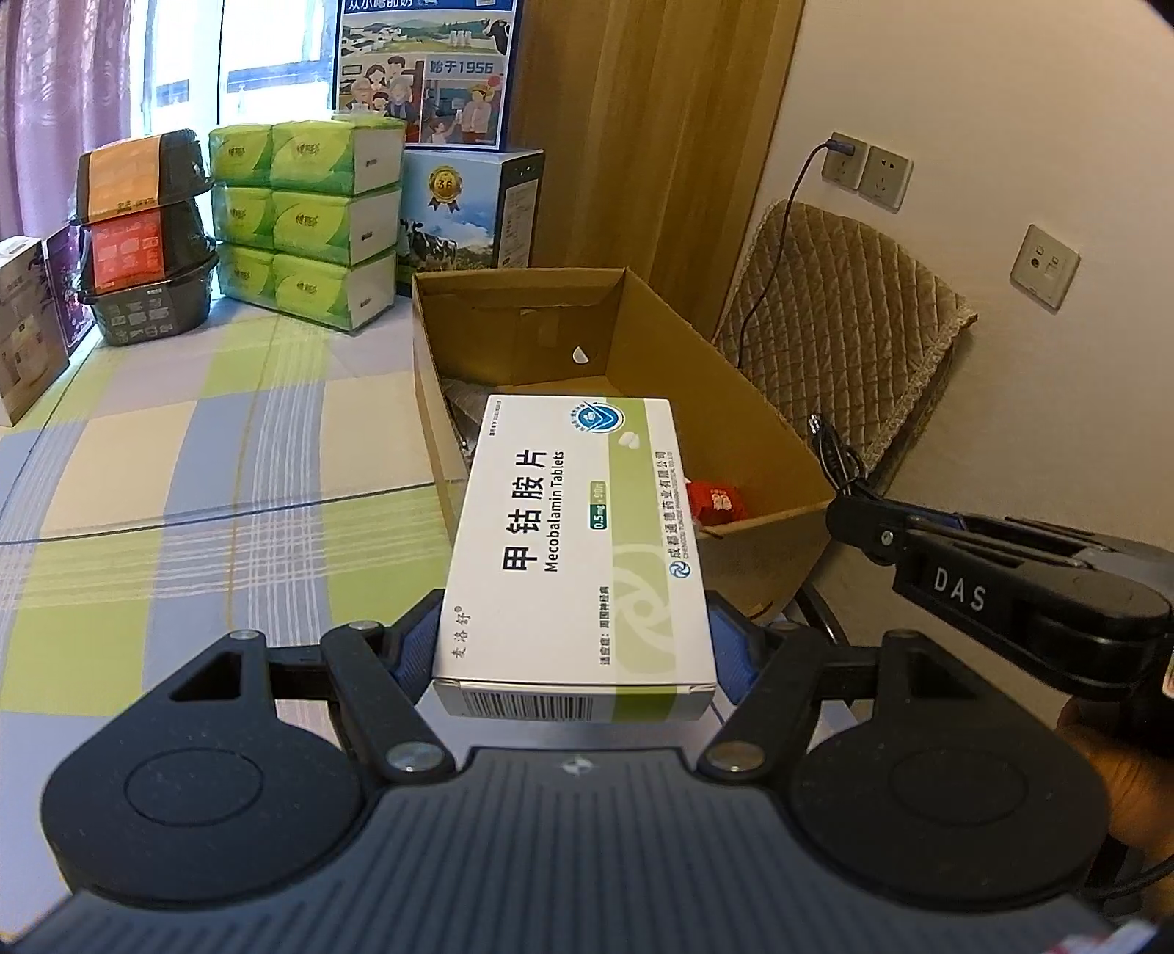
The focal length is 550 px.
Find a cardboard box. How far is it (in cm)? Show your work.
Location: (577, 528)
Opposite edges: (453, 555), (697, 562)
Size in the image = sqrt((697 - 453)^2 + (562 - 555)^2) = 244 px
Real size: about 6.8 cm
Depth = focal length * real size / size in the image = 550 * 6.8 / 244 = 15.3 cm
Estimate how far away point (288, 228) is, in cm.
54.1
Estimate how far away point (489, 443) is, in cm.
18.4
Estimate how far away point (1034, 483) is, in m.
0.55
